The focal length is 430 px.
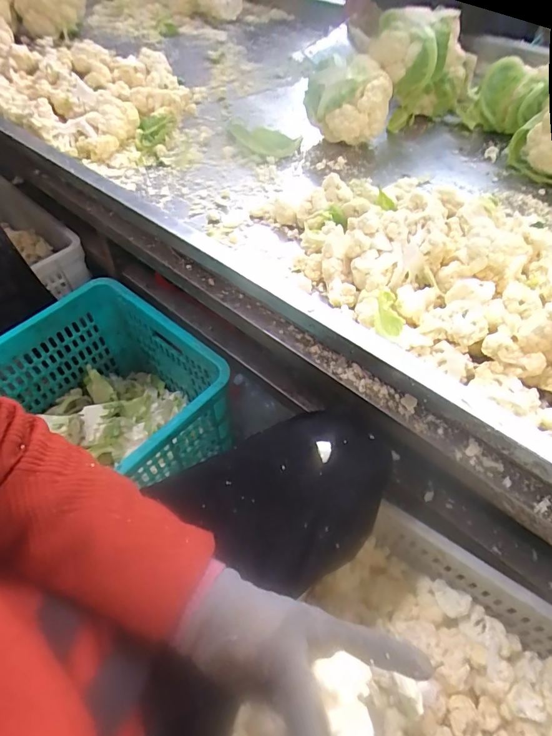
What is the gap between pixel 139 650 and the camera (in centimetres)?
29.5

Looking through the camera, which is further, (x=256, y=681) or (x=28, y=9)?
(x=28, y=9)

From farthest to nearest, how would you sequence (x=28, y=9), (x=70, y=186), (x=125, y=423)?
(x=28, y=9)
(x=125, y=423)
(x=70, y=186)

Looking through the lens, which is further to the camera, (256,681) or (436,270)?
(436,270)

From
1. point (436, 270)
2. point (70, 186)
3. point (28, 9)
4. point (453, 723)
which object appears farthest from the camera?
point (28, 9)

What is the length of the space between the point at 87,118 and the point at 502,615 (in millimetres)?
1033

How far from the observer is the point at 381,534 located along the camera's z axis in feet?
1.972

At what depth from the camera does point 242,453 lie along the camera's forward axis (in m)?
0.446

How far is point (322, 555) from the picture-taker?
1.370 ft

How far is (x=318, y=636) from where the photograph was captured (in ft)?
0.956

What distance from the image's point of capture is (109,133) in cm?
79.0

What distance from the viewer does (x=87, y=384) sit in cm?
86.2

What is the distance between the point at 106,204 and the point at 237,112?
0.495 metres

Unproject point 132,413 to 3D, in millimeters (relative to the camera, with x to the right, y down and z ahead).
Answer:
(-279, 89, 831)

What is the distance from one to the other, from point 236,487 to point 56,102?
90.3 centimetres

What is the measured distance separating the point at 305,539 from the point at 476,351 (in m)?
0.312

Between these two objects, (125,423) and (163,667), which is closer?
(163,667)

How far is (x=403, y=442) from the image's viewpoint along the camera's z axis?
468mm

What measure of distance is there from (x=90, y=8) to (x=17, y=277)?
3.193 ft

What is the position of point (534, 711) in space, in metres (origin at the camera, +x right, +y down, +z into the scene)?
(0.278, 0.369, 0.458)

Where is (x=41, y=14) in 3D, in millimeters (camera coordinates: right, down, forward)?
(-666, -1003, 1212)

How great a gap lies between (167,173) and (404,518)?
28.60 inches

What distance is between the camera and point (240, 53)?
3.737ft
